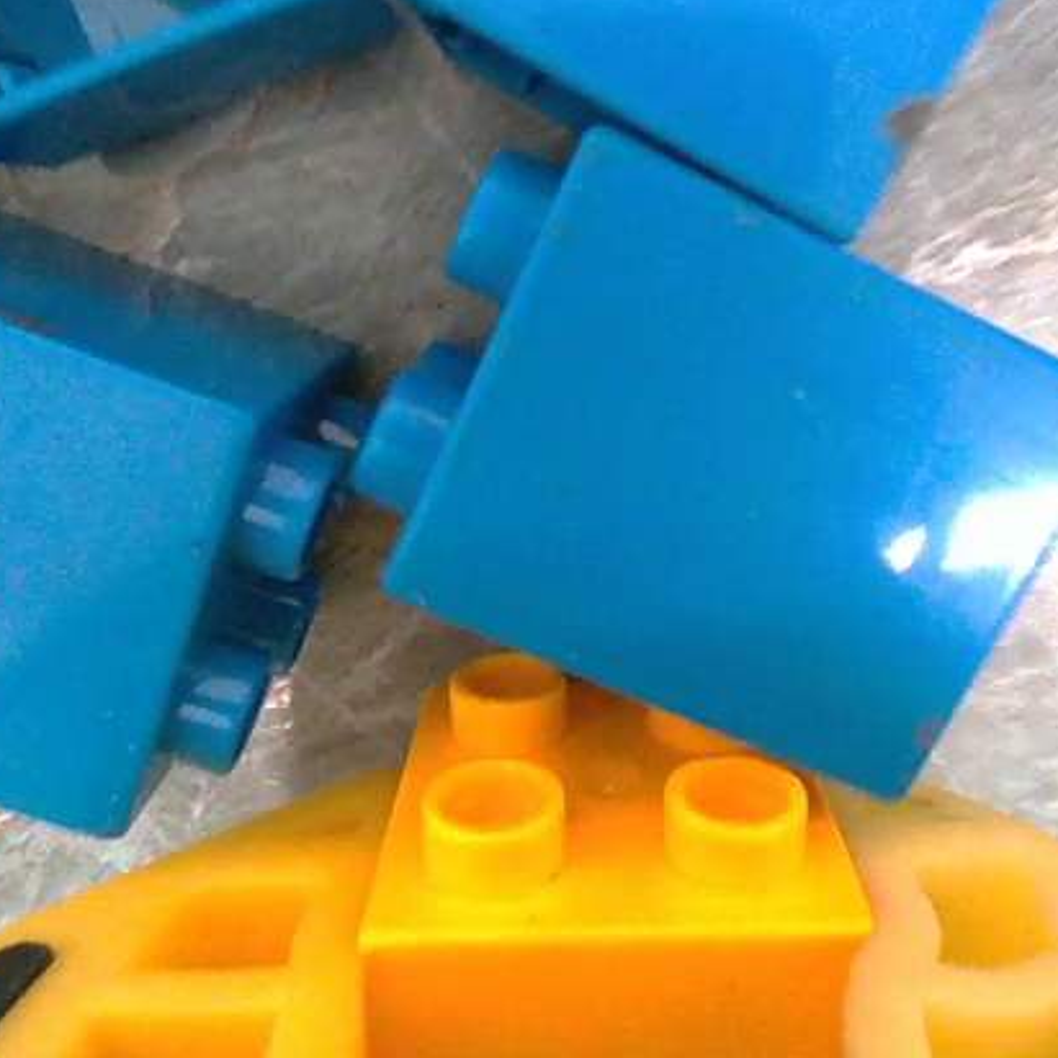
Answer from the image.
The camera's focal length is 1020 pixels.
**After a quarter turn to the left, which edge would the small blue brick at (x=734, y=477) be closer to, the top or bottom?**
top

**Would swinging the camera left bring the small blue brick at (x=734, y=477) closer to the middle of the image?**
no

